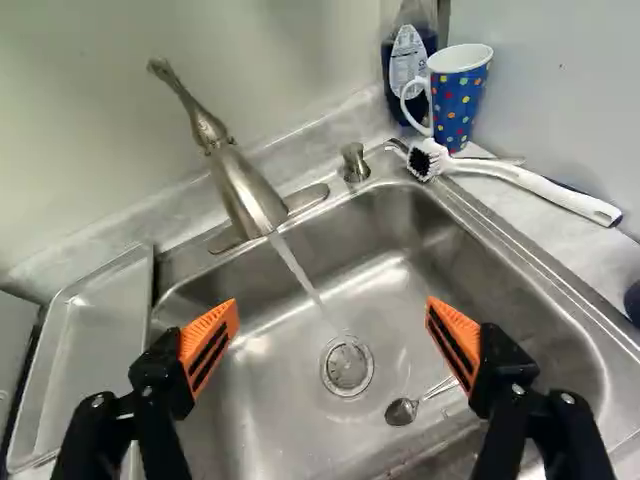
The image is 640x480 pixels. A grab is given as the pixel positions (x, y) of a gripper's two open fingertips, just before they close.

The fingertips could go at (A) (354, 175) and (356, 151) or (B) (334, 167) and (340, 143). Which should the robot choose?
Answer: A

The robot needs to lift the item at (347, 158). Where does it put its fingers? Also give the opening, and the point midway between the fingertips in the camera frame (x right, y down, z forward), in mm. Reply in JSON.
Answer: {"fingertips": [[337, 171], [373, 156]], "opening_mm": 74, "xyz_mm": [49, -160, 448]}

